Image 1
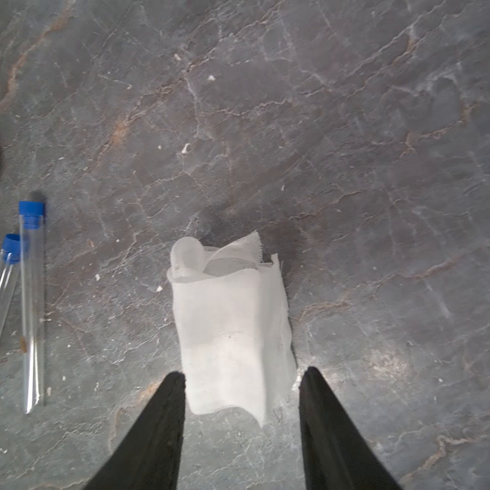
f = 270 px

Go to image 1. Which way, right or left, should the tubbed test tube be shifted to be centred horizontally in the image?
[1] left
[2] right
2
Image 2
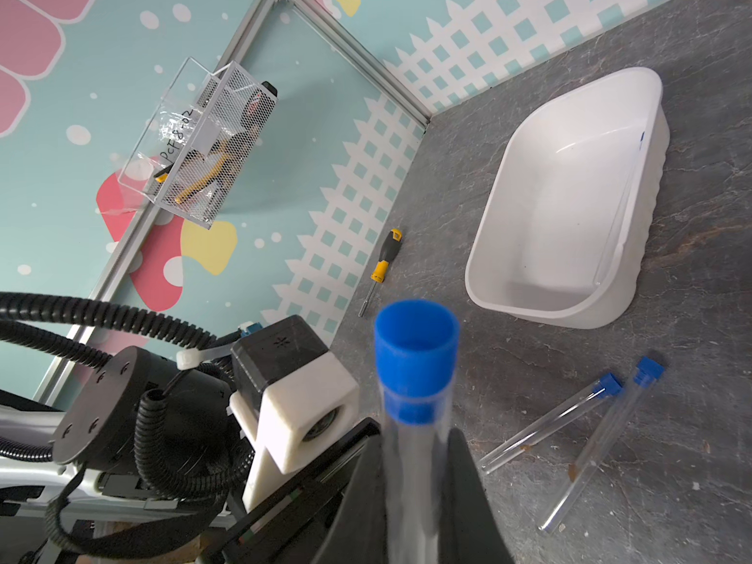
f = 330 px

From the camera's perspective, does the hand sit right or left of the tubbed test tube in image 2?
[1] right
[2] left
2
